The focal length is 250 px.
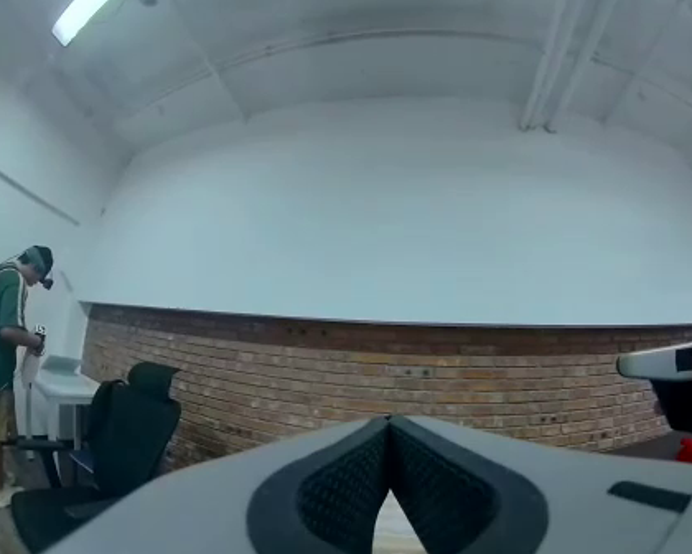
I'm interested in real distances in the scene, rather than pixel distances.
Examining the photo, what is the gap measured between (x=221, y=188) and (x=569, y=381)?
2.427 meters

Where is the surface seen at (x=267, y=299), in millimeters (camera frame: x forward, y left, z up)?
(1273, 404, -111)

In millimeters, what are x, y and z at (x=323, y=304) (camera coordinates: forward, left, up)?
(1192, 108, -129)

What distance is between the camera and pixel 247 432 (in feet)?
3.900

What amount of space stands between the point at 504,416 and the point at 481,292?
624mm

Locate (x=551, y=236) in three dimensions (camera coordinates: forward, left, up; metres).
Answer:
(1.053, -1.067, 0.238)

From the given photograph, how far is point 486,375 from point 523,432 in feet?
1.159

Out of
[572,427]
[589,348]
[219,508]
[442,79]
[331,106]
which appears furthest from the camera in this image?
[331,106]

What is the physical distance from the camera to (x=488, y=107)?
4.772 feet

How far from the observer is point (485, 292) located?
1.037m

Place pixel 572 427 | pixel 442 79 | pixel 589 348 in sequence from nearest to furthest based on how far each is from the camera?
pixel 572 427
pixel 589 348
pixel 442 79

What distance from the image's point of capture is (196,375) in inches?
54.29

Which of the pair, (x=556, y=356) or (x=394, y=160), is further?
(x=394, y=160)

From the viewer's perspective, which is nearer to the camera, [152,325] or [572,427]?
[572,427]

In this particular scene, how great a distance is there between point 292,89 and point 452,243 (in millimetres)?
1701

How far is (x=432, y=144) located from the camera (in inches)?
55.44

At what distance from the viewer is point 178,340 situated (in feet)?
4.909

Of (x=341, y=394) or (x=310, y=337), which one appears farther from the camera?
(x=310, y=337)

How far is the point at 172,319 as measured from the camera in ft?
5.145

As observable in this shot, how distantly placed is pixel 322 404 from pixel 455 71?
7.415ft

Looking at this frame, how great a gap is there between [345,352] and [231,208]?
115.4 cm

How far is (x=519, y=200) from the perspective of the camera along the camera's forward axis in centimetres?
115.9

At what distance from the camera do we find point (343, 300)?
117.5cm
